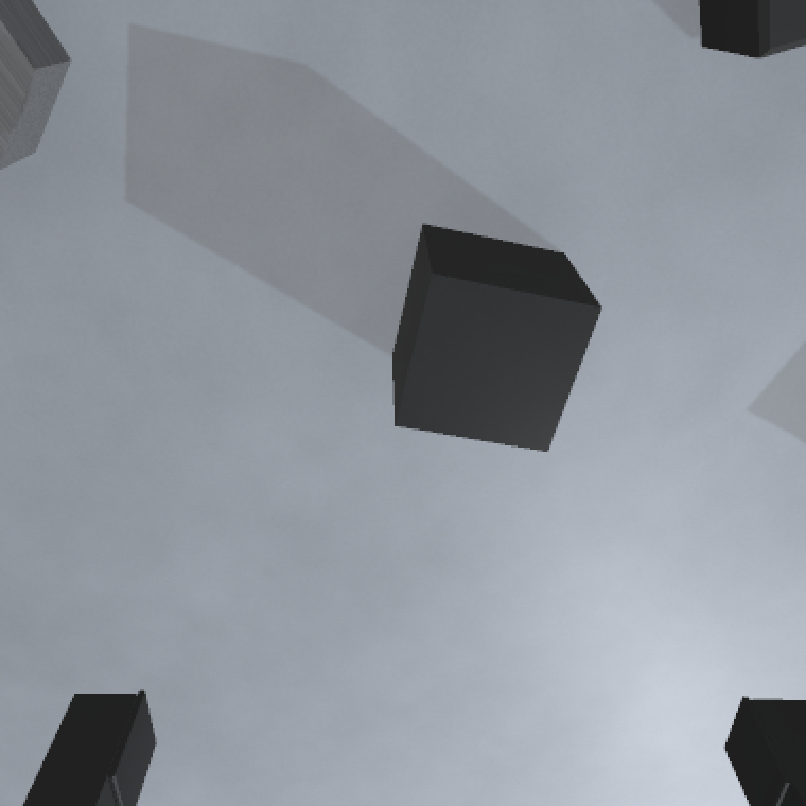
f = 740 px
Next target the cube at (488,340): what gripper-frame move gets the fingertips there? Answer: 1.1 cm right / 4.5 cm up / 5.9 cm forward
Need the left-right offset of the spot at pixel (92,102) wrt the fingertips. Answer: 7.4 cm left
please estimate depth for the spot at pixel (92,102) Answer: 16.3 cm
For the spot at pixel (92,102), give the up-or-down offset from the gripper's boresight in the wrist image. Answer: 8.8 cm up
